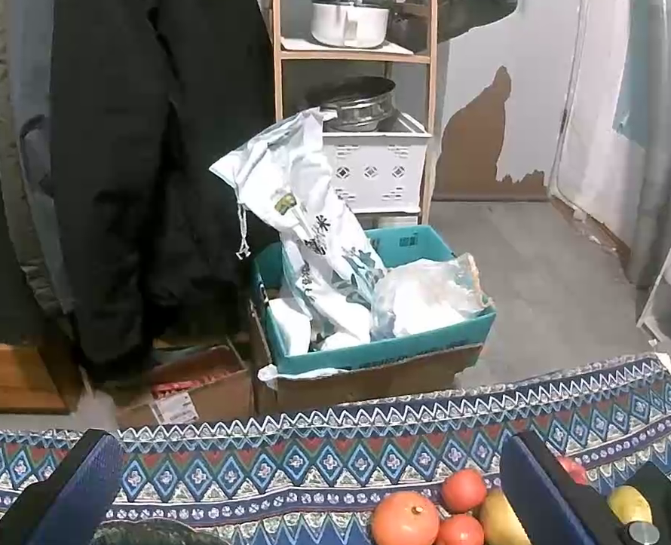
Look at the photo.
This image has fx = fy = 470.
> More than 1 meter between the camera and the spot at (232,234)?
no
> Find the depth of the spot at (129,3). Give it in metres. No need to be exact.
0.49 meters
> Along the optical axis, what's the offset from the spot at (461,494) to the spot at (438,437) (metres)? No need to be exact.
0.08 meters
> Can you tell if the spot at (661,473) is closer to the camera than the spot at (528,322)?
yes
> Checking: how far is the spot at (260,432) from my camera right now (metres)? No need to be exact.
0.48 meters
